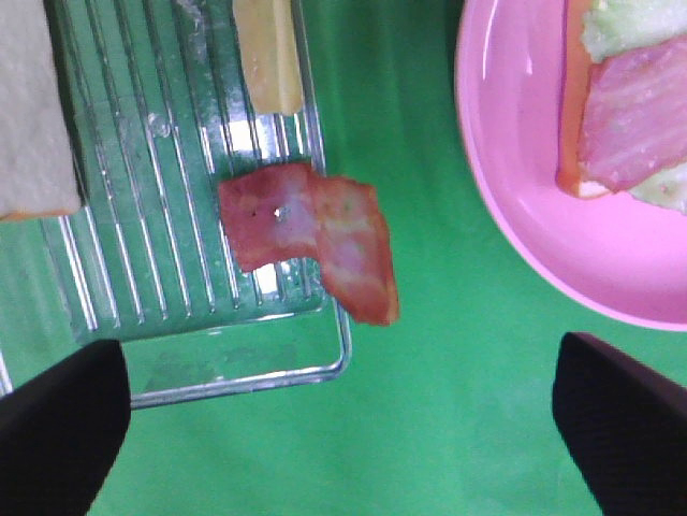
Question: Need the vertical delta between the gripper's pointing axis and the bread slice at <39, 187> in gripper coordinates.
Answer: 18 mm up

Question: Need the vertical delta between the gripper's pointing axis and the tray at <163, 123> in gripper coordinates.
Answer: 37 mm up

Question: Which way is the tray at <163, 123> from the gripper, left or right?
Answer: Left

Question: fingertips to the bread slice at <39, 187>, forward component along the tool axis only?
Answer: 91 mm

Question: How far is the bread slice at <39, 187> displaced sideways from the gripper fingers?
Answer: 110 mm to the left

